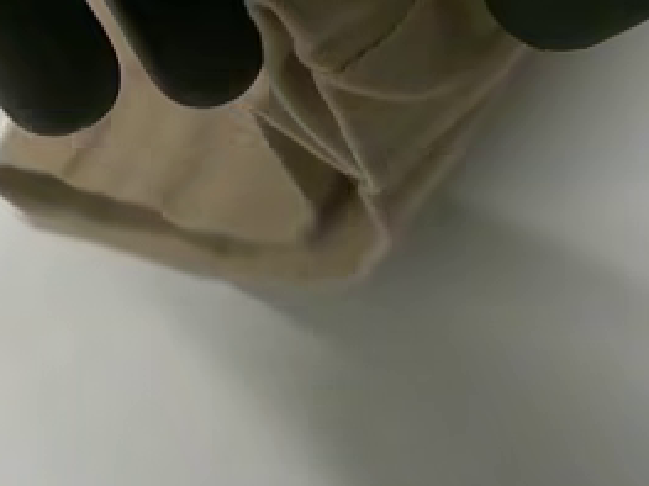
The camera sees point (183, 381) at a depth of 262 millimeters.
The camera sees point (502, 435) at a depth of 223 millimeters.
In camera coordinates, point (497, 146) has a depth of 250 millimeters.
